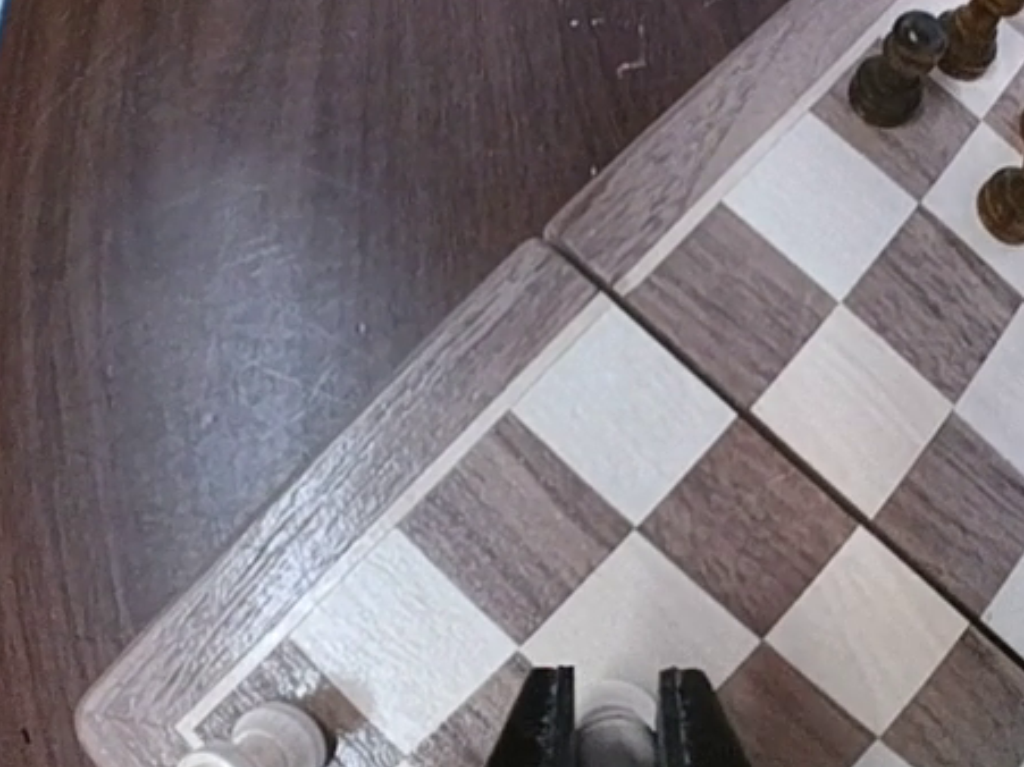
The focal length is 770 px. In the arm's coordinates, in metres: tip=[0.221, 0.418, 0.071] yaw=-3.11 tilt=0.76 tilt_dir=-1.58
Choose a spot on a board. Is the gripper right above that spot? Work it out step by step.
Board: at (732, 466)
Going straight down, the gripper lands at: (616, 708)
Error right in the picture ≈ 0.022 m
Error up in the picture ≈ 0.036 m
Picture right, in the arm's axes = (cos(yaw), sin(yaw)) = (cos(-3.11), sin(-3.11)) = (-1.000, -0.032)
Picture up, in the arm's axes = (-sin(yaw), cos(yaw)) = (0.032, -1.000)
Move = error right · picture right + error up · picture up = 0.022 · (-1.000, -0.032) + 0.036 · (0.032, -1.000) = (-0.021, -0.037) m
Goal = tip + move = (0.221, 0.418) + (-0.021, -0.037) = (0.200, 0.381) m
Distance to move = √((-0.021)² + (-0.037)²) = 0.043 m
Lined up (within 0.02 m)? 0.043 ≥ 0.02, so no
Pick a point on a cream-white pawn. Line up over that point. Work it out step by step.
Cream-white pawn: at (271, 754)
Going straight down, the gripper lands at: (616, 708)
Error right in the picture ≈ -0.057 m
Error up in the picture ≈ -0.015 m
Picture right, in the arm's axes = (cos(yaw), sin(yaw)) = (cos(-3.11), sin(-3.11)) = (-1.000, -0.032)
Picture up, in the arm's axes = (-sin(yaw), cos(yaw)) = (0.032, -1.000)
Move = error right · picture right + error up · picture up = -0.057 · (-1.000, -0.032) + (-0.015) · (0.032, -1.000) = (0.057, 0.017) m
Goal = tip + move = (0.221, 0.418) + (0.057, 0.017) = (0.278, 0.435) m
Distance to move = √(0.057² + 0.017²) = 0.059 m
Already lined up (within 0.02 m)? 0.059 ≥ 0.02, so no
